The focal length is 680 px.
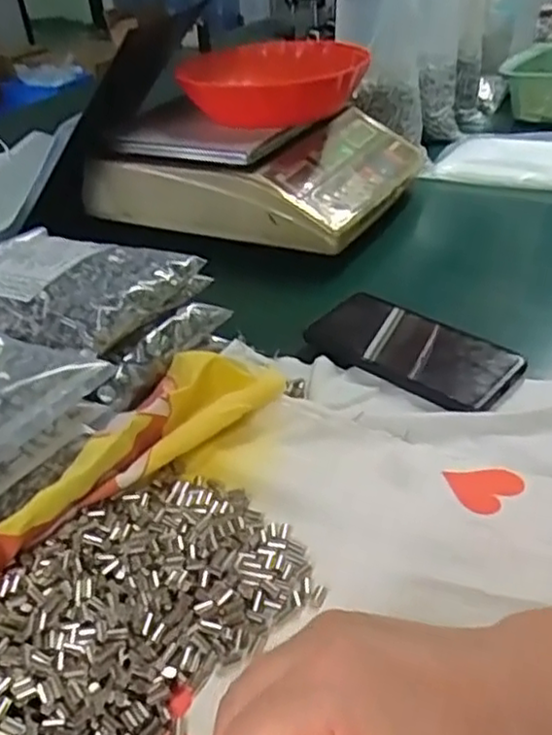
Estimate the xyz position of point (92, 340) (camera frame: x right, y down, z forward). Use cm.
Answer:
(-11.5, -1.7, 43.2)

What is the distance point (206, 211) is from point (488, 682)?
58.0 cm

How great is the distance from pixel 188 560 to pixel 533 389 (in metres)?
0.271

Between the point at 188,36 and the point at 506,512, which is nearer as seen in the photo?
the point at 506,512

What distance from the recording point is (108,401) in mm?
450

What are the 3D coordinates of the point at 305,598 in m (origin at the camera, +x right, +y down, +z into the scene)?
(0.016, 0.122, 0.358)

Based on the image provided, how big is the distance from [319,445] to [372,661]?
0.800 feet

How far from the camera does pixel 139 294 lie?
0.472 meters

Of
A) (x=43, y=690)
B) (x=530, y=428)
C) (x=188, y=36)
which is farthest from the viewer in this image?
(x=188, y=36)

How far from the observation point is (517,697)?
0.707ft

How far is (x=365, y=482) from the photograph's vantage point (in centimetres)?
42.2

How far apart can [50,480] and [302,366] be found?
222 millimetres

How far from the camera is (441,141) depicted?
980 mm

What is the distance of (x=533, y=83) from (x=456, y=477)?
73.7 cm

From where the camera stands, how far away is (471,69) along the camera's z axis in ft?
3.375

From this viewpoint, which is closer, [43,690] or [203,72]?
[43,690]

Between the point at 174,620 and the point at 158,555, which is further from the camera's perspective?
the point at 158,555

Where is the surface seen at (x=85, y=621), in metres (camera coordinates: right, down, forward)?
(-0.098, 0.131, 0.349)

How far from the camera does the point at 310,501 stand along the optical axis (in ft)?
1.350

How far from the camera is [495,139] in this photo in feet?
3.005

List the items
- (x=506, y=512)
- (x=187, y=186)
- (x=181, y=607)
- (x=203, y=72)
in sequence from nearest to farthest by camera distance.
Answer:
(x=181, y=607) → (x=506, y=512) → (x=187, y=186) → (x=203, y=72)

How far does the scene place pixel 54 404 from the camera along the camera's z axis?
1.251 feet

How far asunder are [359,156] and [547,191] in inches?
9.10
